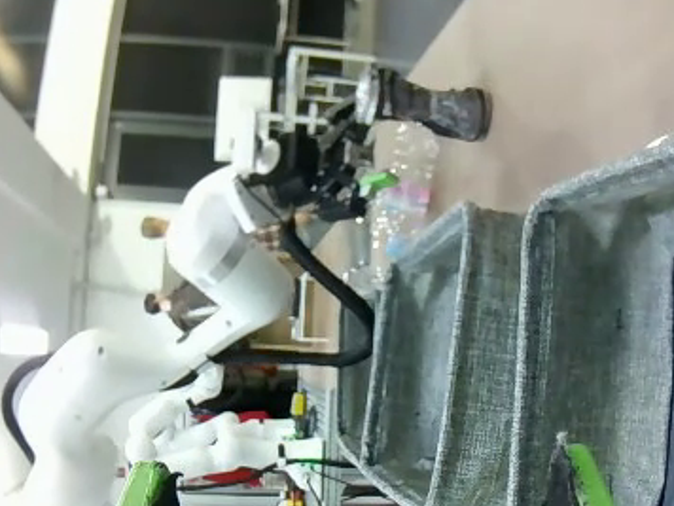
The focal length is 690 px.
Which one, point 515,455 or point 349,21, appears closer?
point 515,455

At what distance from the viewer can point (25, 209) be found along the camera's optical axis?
14.287 feet

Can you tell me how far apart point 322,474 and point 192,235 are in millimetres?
1558

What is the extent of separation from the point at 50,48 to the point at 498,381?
610.0cm

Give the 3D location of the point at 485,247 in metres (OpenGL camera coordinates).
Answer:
(0.096, 0.004, -0.442)

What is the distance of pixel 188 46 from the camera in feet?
20.035

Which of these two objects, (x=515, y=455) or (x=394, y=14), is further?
(x=394, y=14)

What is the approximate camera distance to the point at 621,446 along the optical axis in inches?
14.81

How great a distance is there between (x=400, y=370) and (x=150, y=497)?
0.600 metres

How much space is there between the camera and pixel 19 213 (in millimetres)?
4254

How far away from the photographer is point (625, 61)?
428 millimetres

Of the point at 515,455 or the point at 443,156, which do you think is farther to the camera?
the point at 443,156

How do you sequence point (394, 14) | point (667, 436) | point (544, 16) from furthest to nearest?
1. point (394, 14)
2. point (544, 16)
3. point (667, 436)

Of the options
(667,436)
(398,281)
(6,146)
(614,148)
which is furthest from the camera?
(6,146)

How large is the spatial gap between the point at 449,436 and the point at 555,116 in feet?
0.907

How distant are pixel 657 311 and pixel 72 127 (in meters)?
5.927

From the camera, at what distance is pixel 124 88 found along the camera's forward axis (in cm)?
605.3

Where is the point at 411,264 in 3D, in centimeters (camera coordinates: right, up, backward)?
(7.3, -1.1, -67.9)

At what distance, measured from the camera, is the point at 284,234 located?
31.67 inches

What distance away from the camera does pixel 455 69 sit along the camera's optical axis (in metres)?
0.800

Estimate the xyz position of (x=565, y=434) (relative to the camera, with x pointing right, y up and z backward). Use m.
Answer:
(0.132, -0.103, -0.374)

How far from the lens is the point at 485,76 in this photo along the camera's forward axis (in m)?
0.698

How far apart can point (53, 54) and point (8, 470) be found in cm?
361.1
